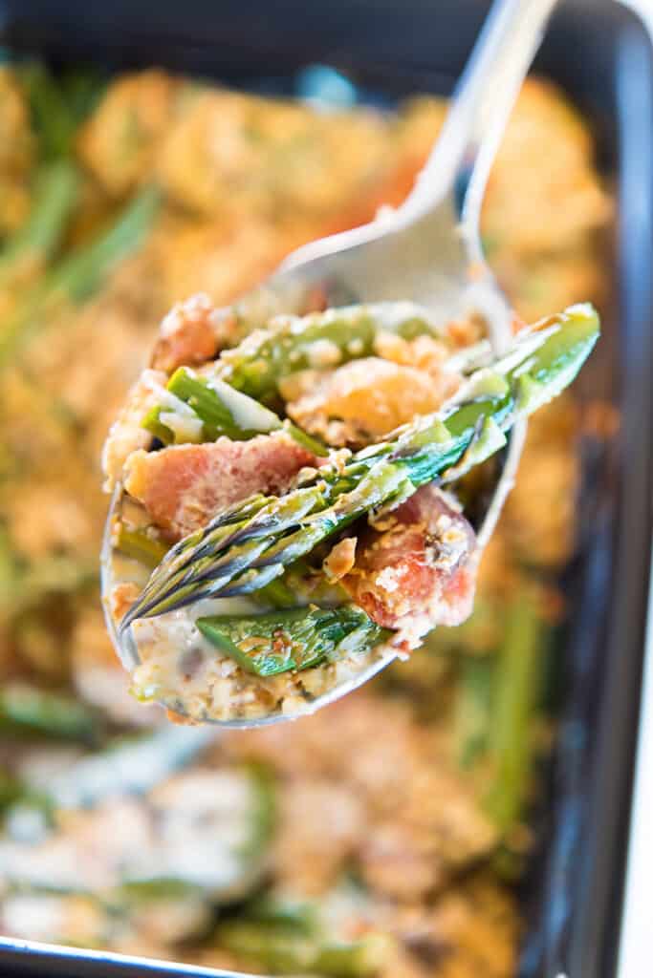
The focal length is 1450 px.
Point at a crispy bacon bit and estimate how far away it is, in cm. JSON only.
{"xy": [209, 478], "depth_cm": 21.6}
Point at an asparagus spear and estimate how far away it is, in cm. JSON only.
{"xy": [368, 474], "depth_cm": 20.7}
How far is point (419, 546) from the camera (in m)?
0.213
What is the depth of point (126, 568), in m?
0.227
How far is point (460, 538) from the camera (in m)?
0.215
